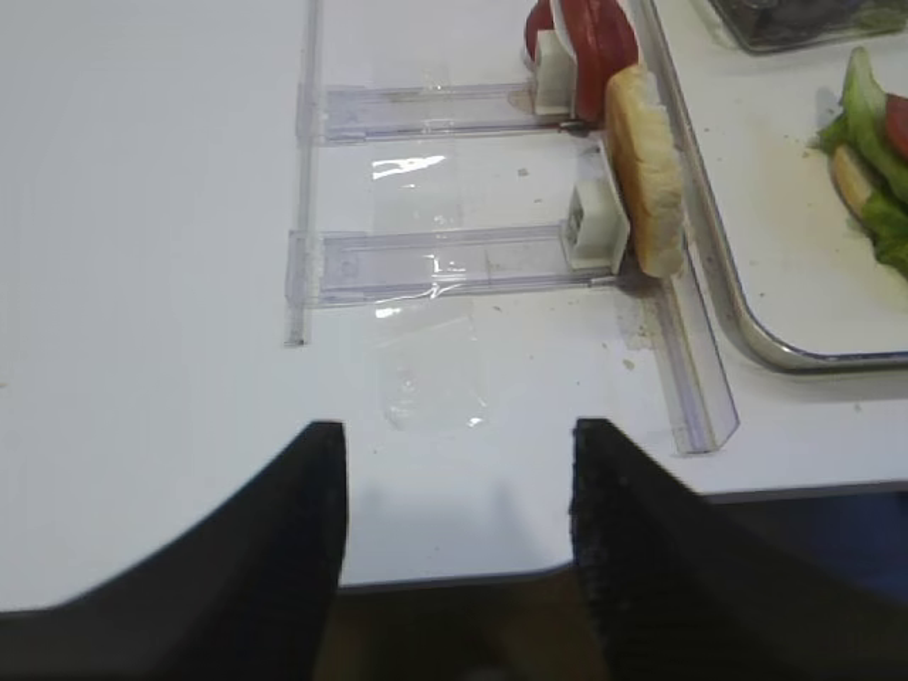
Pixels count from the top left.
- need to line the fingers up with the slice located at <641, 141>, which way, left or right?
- Measured against the claw, the slice located at <641, 141> lies right.
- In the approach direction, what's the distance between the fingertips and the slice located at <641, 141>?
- In the pointing direction, the distance still to close between the jaws and the slice located at <641, 141> is 0.163 meters.
